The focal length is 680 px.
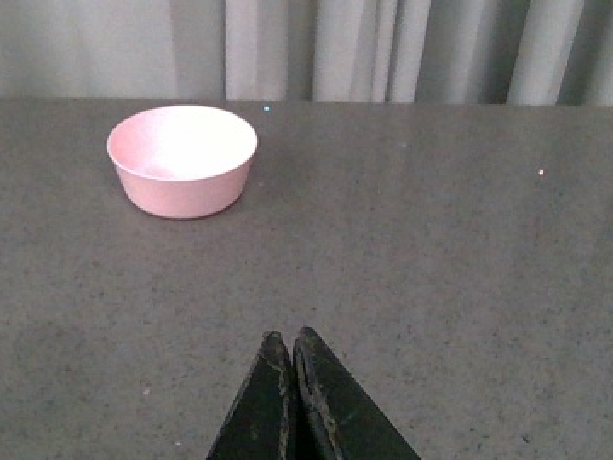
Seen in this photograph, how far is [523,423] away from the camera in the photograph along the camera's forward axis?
1.299ft

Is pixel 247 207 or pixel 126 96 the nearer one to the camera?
pixel 247 207

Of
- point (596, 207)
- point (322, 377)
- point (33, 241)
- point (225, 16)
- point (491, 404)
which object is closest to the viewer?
point (322, 377)

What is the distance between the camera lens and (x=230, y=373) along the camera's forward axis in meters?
0.406

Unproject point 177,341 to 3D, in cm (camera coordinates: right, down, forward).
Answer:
(-8.1, 7.0, 42.3)

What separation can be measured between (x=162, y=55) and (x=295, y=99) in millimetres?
149

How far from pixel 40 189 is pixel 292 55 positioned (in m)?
0.296

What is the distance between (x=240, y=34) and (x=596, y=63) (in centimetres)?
37.0

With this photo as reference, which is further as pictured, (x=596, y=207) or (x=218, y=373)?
(x=596, y=207)

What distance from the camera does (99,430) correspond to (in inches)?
14.41

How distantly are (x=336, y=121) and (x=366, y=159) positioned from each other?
0.251ft

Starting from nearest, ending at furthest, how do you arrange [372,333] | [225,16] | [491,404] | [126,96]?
[491,404]
[372,333]
[225,16]
[126,96]

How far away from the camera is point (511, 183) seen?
0.606m

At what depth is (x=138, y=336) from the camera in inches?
16.70

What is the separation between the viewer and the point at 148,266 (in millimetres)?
479

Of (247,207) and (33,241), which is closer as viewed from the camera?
(33,241)

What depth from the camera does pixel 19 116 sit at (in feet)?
2.137

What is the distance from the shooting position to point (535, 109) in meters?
0.729

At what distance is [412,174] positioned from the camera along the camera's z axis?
1.990 feet

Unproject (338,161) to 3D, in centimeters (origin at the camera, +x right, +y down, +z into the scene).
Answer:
(2.7, -6.3, 61.8)

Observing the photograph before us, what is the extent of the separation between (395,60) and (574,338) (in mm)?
351

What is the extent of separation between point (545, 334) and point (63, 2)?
0.529m

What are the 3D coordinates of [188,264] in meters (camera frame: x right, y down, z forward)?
(-0.085, 0.025, 0.484)
